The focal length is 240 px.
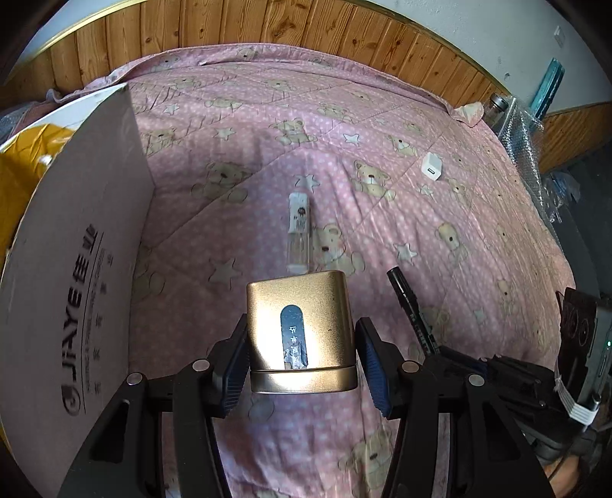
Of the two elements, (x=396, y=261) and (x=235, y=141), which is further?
(x=235, y=141)

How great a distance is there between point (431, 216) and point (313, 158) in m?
0.165

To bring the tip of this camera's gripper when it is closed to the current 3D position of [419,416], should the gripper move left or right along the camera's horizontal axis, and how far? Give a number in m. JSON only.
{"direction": "right", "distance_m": 0.033}

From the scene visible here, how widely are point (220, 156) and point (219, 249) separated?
120 mm

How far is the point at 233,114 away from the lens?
27.5 centimetres

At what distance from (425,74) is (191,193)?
2.283 feet

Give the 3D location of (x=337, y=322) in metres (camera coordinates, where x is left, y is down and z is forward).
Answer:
(-0.013, 0.025, 0.092)

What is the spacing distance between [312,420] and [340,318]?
0.350ft

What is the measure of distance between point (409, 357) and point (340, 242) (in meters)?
0.123

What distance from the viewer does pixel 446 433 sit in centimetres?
14.8

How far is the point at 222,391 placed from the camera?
65 mm

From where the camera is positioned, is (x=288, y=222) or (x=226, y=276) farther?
(x=288, y=222)

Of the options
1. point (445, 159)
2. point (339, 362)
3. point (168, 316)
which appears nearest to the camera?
point (339, 362)

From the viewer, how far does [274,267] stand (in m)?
0.191

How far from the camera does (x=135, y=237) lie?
161mm

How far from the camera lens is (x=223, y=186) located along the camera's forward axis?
0.714ft

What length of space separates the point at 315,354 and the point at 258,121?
303 millimetres

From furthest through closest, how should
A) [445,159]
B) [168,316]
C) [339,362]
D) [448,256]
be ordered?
[445,159] → [448,256] → [168,316] → [339,362]

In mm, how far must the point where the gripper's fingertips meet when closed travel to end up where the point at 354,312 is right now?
72

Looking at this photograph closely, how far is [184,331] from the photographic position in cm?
15.2

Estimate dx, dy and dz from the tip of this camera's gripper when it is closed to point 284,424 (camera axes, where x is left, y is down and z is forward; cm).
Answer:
(1.5, 8.3, 0.7)

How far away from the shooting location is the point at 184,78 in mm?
301

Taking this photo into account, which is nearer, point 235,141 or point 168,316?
point 168,316

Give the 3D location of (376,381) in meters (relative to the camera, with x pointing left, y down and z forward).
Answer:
(-0.027, 0.046, 0.078)

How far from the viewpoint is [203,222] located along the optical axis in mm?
195

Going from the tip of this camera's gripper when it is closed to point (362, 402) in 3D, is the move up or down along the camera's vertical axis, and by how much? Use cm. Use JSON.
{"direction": "down", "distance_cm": 7.6}

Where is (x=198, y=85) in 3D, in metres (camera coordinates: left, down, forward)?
(0.190, -0.309, 0.300)
